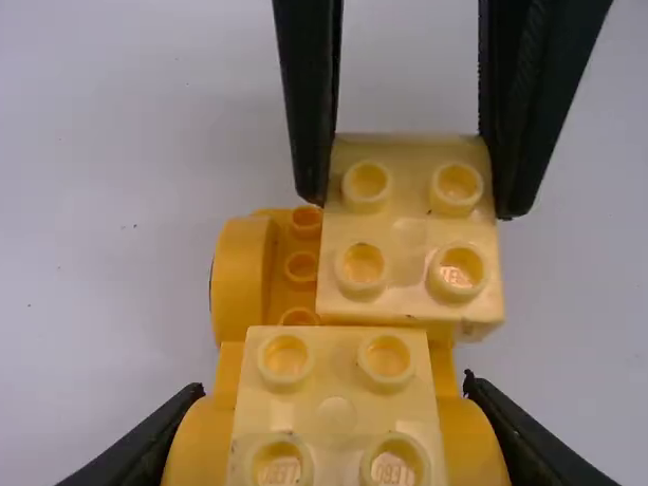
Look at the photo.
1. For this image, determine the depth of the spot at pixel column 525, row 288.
Around 5 in
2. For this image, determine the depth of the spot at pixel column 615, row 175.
Around 6 in
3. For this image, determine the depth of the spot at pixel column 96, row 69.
Around 8 in
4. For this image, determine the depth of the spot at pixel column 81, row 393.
Around 4 in
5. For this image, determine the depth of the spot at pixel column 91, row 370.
Around 4 in
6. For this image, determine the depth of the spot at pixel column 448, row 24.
Around 9 in
